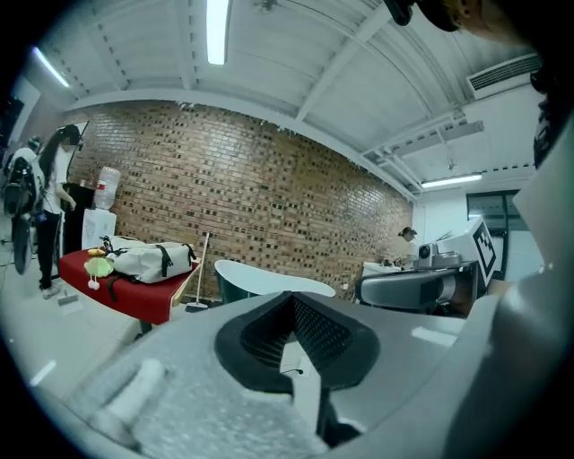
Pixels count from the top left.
From the camera, how far is the point at x=365, y=156? Measure in metres. Roughly is fine. Answer in a sentence. Answer: The point at x=365, y=156 appears at a camera distance of 2.2 m.
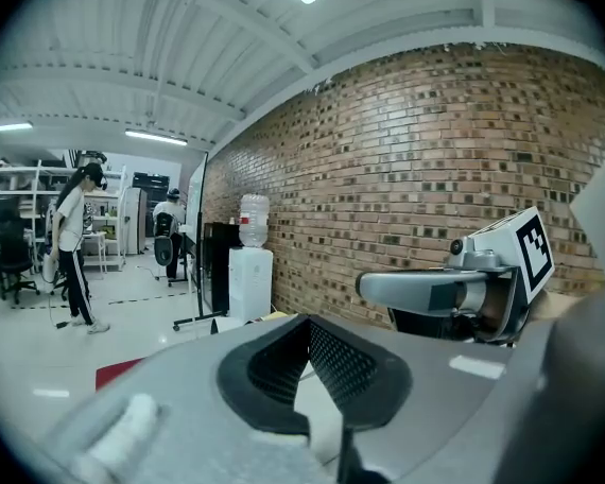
From the camera, how far is the point at x=163, y=166? Measure in metres. Roughly is fine. Answer in a sentence. Answer: The point at x=163, y=166 appears at a camera distance of 3.1 m.
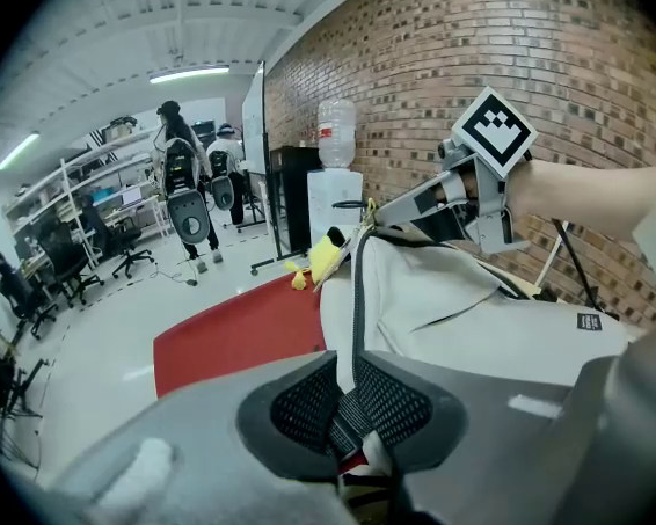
From the camera, how far is the point at x=262, y=110? Measure in metres. Roughly is fine. Answer in a sentence. Answer: The point at x=262, y=110 appears at a camera distance of 1.0 m.
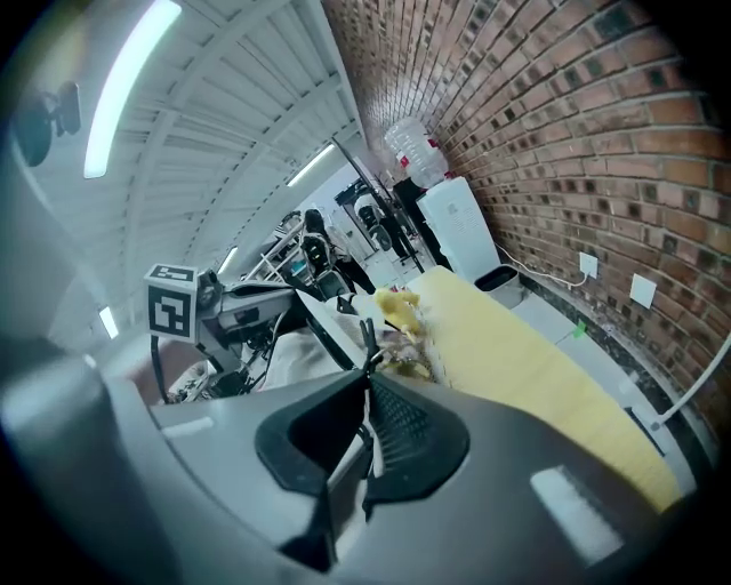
From the camera, how far is the point at x=296, y=251? Measure in metres. Roughly is fine. Answer in a sentence. Answer: The point at x=296, y=251 appears at a camera distance of 4.3 m.
